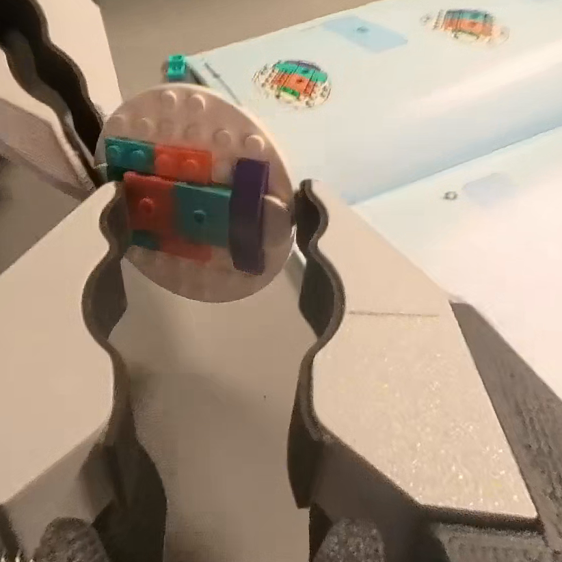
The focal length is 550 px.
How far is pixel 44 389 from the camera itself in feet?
0.248

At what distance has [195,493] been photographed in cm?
16.1

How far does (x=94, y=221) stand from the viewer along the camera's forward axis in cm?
11.0

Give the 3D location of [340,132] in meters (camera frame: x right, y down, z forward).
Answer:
(0.021, -0.058, 0.210)

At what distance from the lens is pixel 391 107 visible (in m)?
0.215

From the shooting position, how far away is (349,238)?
0.367 ft

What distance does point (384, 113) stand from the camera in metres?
0.214

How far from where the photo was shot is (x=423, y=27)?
0.807ft

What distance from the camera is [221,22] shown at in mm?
280

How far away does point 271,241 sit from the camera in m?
0.143

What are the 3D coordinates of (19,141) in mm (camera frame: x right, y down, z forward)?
(-74, -40, 142)
